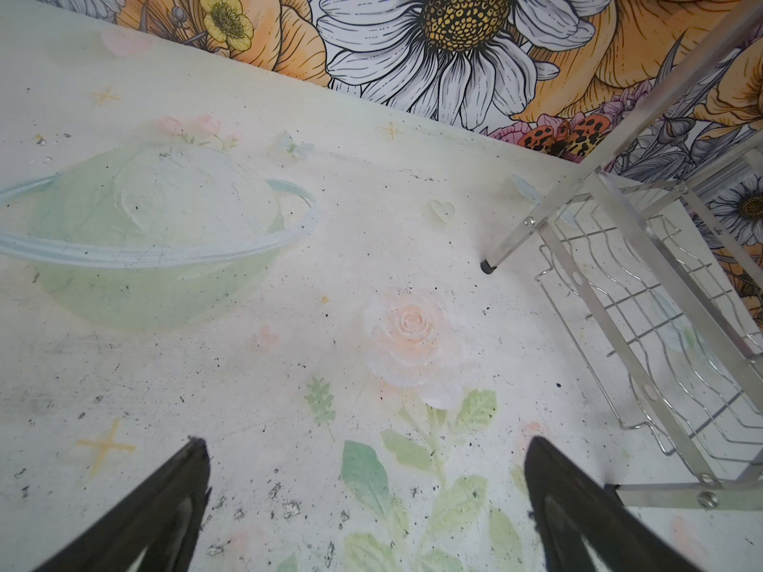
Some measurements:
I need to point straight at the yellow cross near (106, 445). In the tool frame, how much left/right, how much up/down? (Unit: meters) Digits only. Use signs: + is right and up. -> (-0.168, -0.097)
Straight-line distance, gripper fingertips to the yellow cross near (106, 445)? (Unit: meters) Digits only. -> 0.210
